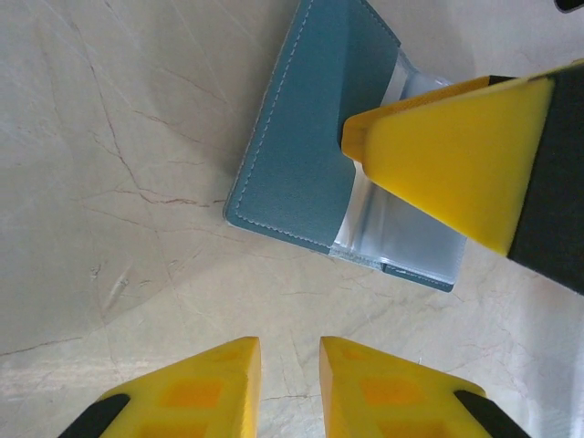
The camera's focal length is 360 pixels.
camera distance: pixel (453, 79) less than pixel (318, 122)? Write 1 for yes and 0 for no.
0

Pick the nearer of pixel (322, 312) and pixel (82, 48).
Pixel (82, 48) is closer to the camera.

Where along the depth axis is pixel (497, 289), counting from the camera? Use mm. Roughly is fine.
That's 269 mm.

whether pixel (29, 312) is farther from the viewer than pixel (567, 290)
Write 1 for yes and 0 for no.
0

